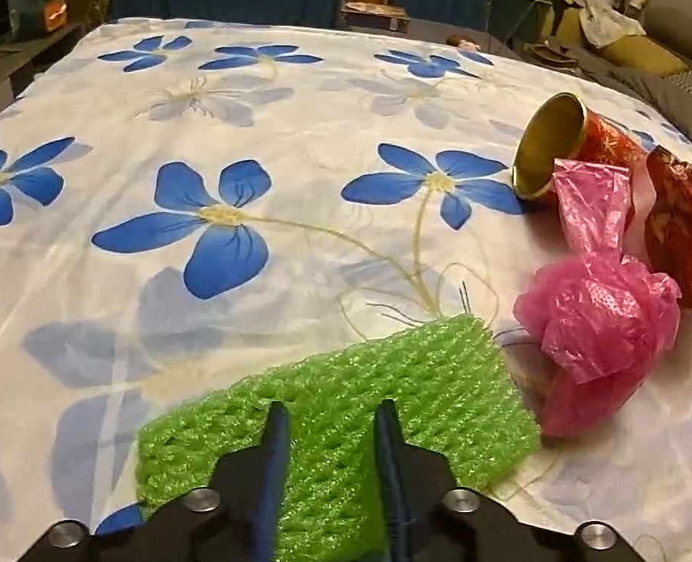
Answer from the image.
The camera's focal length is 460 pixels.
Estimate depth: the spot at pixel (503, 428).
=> Approximately 11.9 centimeters
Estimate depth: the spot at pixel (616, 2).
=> Approximately 239.4 centimeters
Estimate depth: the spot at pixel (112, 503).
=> Approximately 10.9 centimeters
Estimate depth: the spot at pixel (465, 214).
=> Approximately 23.6 centimeters
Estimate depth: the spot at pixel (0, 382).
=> Approximately 12.9 centimeters
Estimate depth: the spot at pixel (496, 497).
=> Approximately 12.7 centimeters
